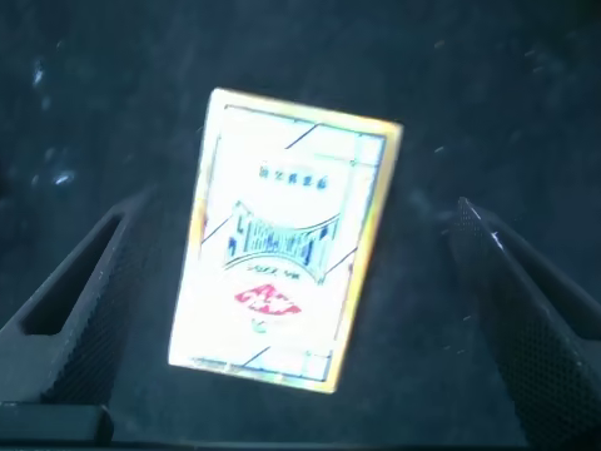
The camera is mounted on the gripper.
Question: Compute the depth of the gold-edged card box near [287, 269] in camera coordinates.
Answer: 13.3 cm, roughly.

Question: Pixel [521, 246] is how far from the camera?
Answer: Estimated at 10.5 cm.

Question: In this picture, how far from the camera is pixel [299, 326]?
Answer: The camera is 13.7 cm from pixel [299, 326].

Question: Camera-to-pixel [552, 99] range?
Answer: Depth: 14.3 cm.

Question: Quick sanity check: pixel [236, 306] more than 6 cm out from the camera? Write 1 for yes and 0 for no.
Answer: 1

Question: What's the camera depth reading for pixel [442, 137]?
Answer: That's 14.4 cm.

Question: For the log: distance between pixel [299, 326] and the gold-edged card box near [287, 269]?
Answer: roughly 2.0 cm

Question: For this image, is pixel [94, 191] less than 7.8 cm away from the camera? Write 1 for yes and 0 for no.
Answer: 0

